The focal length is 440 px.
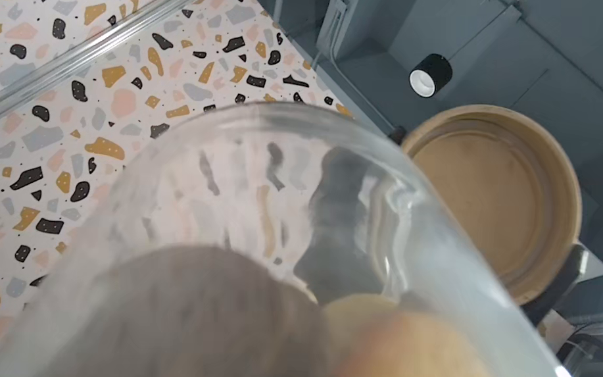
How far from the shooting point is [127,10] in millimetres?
872

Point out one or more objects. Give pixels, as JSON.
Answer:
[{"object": "round cream lid", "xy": [496, 193]}]

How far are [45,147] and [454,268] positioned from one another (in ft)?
2.929

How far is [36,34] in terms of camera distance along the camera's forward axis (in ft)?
2.469

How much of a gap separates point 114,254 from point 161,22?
0.981 metres

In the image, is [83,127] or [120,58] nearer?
[83,127]

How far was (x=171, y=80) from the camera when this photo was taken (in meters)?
0.903

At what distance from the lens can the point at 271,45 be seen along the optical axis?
98.4cm

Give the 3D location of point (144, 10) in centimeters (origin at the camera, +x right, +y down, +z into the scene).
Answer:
(-33.8, -35.7, 90.5)

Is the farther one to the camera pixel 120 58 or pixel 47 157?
pixel 120 58

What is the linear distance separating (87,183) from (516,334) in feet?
2.793

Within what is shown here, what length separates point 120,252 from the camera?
0.066 meters

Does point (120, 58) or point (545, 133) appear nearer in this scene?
point (545, 133)

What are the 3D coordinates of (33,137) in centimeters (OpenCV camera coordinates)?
(-50.7, -9.1, 80.2)

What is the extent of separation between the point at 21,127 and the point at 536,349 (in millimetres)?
935

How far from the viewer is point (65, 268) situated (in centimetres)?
6.8

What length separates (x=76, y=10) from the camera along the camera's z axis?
779 millimetres

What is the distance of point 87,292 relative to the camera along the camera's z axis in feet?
0.200
